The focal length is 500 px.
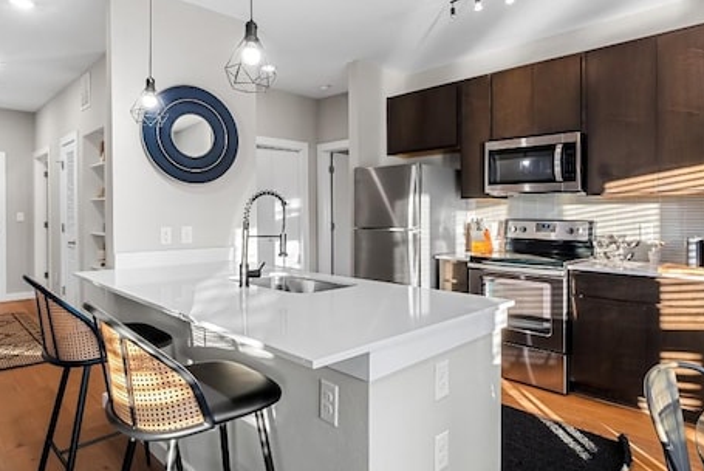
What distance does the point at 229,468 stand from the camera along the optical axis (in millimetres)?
1877

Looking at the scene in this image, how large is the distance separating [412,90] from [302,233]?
2.11 metres

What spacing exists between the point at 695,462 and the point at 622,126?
1.97 meters

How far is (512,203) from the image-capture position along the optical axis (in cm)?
411

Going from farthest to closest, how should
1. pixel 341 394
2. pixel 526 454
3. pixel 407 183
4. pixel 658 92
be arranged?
pixel 407 183
pixel 658 92
pixel 526 454
pixel 341 394

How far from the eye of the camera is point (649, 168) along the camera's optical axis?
121 inches

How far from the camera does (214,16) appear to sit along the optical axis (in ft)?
11.3

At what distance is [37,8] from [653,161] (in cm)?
420

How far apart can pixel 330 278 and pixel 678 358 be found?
208 centimetres

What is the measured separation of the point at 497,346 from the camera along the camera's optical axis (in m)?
1.84

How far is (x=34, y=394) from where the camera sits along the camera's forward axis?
336cm

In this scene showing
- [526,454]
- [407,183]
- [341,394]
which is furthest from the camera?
[407,183]

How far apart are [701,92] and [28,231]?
7.64 m

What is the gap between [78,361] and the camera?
192 cm

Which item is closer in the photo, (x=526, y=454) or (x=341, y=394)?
(x=341, y=394)

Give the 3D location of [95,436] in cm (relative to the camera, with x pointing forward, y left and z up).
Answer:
(271, 136, -106)

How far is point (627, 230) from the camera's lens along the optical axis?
3488 millimetres

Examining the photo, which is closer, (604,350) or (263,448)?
(263,448)

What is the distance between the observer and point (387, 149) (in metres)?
4.76

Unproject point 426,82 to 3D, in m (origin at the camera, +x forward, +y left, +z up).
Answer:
(4.79, -0.73, 1.49)

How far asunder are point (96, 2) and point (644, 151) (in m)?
3.71

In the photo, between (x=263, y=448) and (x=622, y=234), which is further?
(x=622, y=234)

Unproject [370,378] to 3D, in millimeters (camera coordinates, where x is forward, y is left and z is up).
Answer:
(1308, -50, -372)
